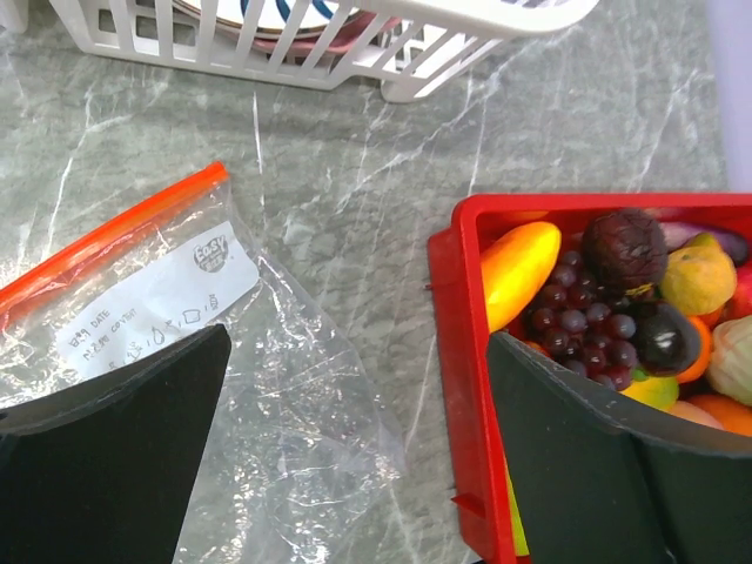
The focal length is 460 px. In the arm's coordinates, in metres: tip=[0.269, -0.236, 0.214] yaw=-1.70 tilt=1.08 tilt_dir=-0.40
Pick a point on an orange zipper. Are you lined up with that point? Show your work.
Orange zipper: at (126, 229)
Where the gripper would land, going straight down: (242, 343)
Offset right in the picture ≈ -0.078 m
Offset up in the picture ≈ 0.067 m
Picture right, in the arm's axes = (cos(yaw), sin(yaw)) = (cos(-1.70), sin(-1.70)) = (-0.129, -0.992)
Picture up, in the arm's axes = (-sin(yaw), cos(yaw)) = (0.992, -0.129)
Move = offset right × picture right + offset up × picture up = -0.078 × (-0.129, -0.992) + 0.067 × (0.992, -0.129) = (0.077, 0.069) m
Target = tip + move = (0.269, -0.236) + (0.077, 0.069) = (0.346, -0.167) m
Distance to move = √(0.077² + 0.069²) = 0.103 m
Lined up (within 0.02 m)? 0.103 ≥ 0.02, so no
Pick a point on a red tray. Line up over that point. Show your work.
Red tray: at (482, 217)
Where the gripper would land, going straight down: (242, 343)
Offset right in the picture ≈ 0.154 m
Offset up in the picture ≈ 0.095 m
Picture right, in the arm's axes = (cos(yaw), sin(yaw)) = (cos(-1.70), sin(-1.70)) = (-0.129, -0.992)
Picture up, in the arm's axes = (-sin(yaw), cos(yaw)) = (0.992, -0.129)
Move = offset right × picture right + offset up × picture up = 0.154 × (-0.129, -0.992) + 0.095 × (0.992, -0.129) = (0.074, -0.165) m
Target = tip + move = (0.269, -0.236) + (0.074, -0.165) = (0.343, -0.401) m
Distance to move = √(0.074² + (-0.165)²) = 0.181 m
Already lined up (within 0.02 m)? 0.181 ≥ 0.02, so no
